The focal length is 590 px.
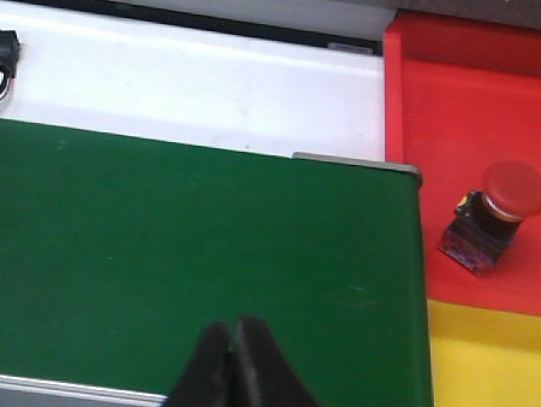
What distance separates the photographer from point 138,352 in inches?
10.94

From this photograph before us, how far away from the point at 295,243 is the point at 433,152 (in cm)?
18.6

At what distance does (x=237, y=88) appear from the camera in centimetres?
47.1

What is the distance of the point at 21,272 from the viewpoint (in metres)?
0.29

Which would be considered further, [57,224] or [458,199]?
[458,199]

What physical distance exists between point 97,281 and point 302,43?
0.989ft

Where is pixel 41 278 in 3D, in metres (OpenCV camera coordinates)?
(-0.115, 0.038, 0.291)

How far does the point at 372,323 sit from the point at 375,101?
231mm

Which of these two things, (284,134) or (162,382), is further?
(284,134)

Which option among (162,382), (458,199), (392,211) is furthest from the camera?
(458,199)

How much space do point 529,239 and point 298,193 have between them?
0.19 m

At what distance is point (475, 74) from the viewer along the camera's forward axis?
0.51m

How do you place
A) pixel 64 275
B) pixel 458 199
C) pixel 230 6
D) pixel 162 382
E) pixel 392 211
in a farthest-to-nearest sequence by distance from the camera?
pixel 230 6 > pixel 458 199 > pixel 392 211 > pixel 64 275 > pixel 162 382

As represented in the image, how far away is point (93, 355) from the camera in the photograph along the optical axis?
0.899ft

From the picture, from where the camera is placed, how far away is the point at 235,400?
8.7 cm

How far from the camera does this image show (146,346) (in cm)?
28.0

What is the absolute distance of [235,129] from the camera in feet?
1.47

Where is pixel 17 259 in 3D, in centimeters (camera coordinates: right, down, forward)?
(-12.9, 2.8, 29.5)

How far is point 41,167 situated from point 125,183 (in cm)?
4.8

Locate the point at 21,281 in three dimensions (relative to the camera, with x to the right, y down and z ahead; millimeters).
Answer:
(-124, 39, 289)

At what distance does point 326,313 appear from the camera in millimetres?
302

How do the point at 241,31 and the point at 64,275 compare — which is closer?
the point at 64,275

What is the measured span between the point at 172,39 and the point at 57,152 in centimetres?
19.6
